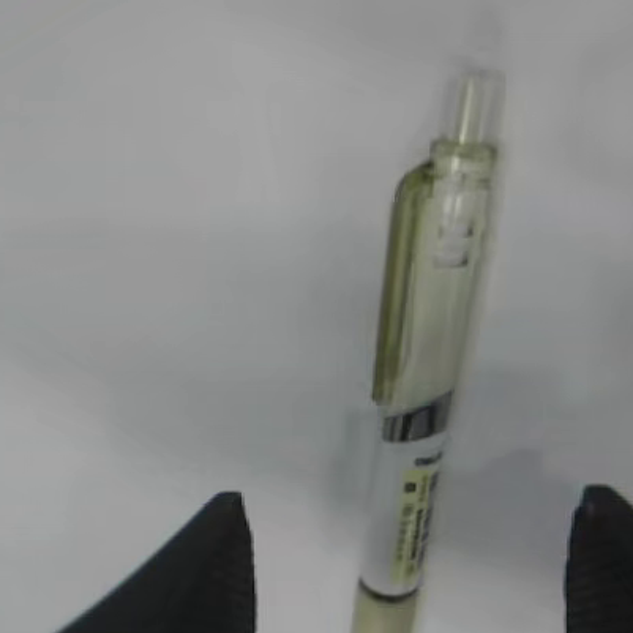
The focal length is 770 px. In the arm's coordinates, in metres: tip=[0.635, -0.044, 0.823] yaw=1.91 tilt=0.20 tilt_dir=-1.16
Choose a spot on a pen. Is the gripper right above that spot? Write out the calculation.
Pen: pixel (438, 229)
Where the gripper would land: (424, 448)
Gap right in the image ≈ 0.000 m
Gap up in the image ≈ 0.039 m
Image right, in the arm's axes = (cos(yaw), sin(yaw)) = (cos(1.91), sin(1.91)) = (-0.333, 0.943)
Image up, in the arm's axes = (-sin(yaw), cos(yaw)) = (-0.943, -0.333)
Move = gap right * image right + gap up * image up = 0.000 * (-0.333, 0.943) + 0.039 * (-0.943, -0.333) = (-0.037, -0.013) m
Target = tip + move = (0.635, -0.044) + (-0.037, -0.013) = (0.598, -0.057) m
Distance to move = sqrt((-0.037)^2 + (-0.013)^2) = 0.039 m
Lined up (within 0.02 m)? 0.039 >= 0.02, so no
